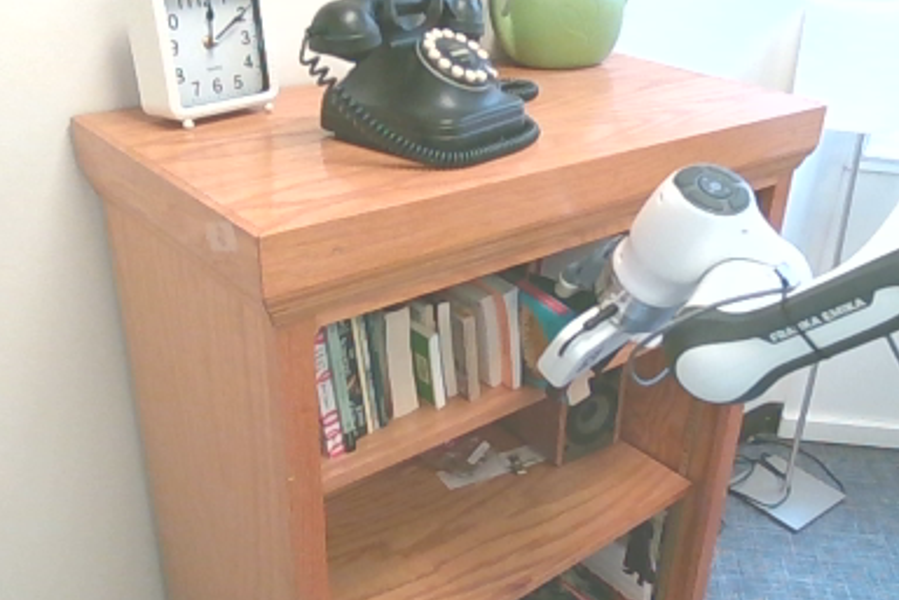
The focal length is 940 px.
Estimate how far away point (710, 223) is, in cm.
81.9
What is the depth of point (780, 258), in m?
0.84
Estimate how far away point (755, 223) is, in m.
0.83
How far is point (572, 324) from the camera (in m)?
0.93
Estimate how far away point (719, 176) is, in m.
0.84
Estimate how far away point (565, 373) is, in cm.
94.8
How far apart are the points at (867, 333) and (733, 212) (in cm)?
16.0
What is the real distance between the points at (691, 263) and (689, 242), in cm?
2.6
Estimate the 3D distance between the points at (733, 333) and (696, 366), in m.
0.04
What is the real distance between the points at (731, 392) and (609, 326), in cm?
17.0
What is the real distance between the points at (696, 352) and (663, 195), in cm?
14.7
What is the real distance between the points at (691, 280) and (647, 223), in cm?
6.9
